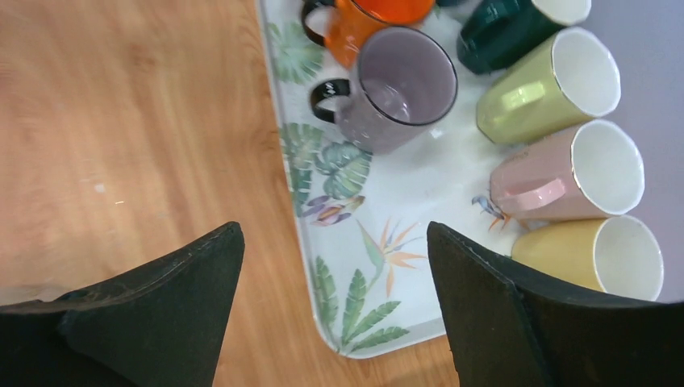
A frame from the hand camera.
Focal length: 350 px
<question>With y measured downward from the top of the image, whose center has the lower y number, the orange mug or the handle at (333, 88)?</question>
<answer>The orange mug</answer>
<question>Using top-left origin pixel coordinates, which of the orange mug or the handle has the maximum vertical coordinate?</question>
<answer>The handle</answer>
